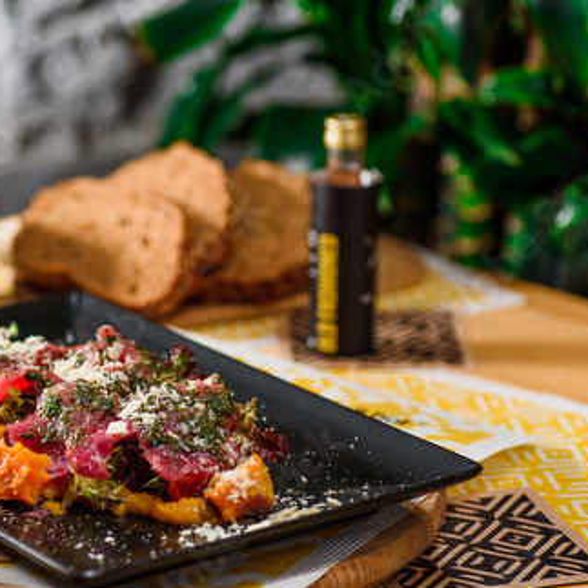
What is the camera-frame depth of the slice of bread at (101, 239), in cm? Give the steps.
Opposite edges: (16, 233), (189, 284)
Actual size across the line of sight ≈ 10.5 cm
Size in pixels = √((189 − 16)² + (284 − 233)²) = 180 px
Focal length ≈ 2690 px
Distance = focal length × actual size ÷ size in pixels = 2690 × 10.5 ÷ 180 = 156.9 cm
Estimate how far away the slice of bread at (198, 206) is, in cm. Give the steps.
Opposite edges: (130, 161), (220, 261)
Actual size across the line of sight ≈ 8.0 cm
Size in pixels = √((220 − 130)² + (261 − 161)²) = 135 px
Distance = focal length × actual size ÷ size in pixels = 2690 × 8.0 ÷ 135 = 159.4 cm
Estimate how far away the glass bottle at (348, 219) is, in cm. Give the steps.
Opposite edges: (348, 114), (341, 356)
Actual size across the line of sight ≈ 13.2 cm
Size in pixels = √((348 − 341)² + (356 − 114)²) = 242 px
Distance = focal length × actual size ÷ size in pixels = 2690 × 13.2 ÷ 242 = 146.7 cm
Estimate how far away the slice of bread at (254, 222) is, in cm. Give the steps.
Opposite edges: (252, 159), (252, 302)
Actual size across the line of sight ≈ 8.5 cm
Size in pixels = 302 − 159 = 143 px
Distance = focal length × actual size ÷ size in pixels = 2690 × 8.5 ÷ 143 = 159.9 cm
